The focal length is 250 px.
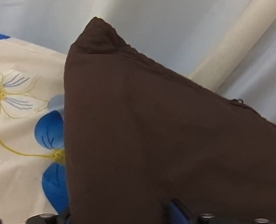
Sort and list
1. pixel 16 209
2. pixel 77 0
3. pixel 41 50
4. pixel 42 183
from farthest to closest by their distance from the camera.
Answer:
pixel 77 0 > pixel 41 50 > pixel 42 183 > pixel 16 209

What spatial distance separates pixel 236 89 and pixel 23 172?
43.8 cm

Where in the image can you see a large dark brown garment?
(158, 142)

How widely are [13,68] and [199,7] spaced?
1.047 ft

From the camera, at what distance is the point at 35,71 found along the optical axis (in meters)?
0.270

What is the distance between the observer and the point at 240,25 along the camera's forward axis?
379 mm

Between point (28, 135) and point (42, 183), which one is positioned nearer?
point (42, 183)

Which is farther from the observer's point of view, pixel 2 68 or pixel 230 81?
pixel 230 81

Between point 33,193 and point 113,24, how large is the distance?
32.0cm

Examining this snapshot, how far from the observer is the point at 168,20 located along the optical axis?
415mm

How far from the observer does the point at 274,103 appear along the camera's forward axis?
0.508 metres

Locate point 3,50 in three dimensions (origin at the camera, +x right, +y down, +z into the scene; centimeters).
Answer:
(-16.8, -8.3, 27.7)

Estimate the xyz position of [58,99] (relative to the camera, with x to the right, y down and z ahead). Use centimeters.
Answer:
(-8.2, -1.4, 24.8)

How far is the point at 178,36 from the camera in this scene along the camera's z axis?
1.424ft

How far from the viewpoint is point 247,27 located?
0.374 m

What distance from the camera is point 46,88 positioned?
254 millimetres

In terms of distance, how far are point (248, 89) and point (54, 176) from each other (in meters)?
0.437

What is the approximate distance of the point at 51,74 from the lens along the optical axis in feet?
0.921
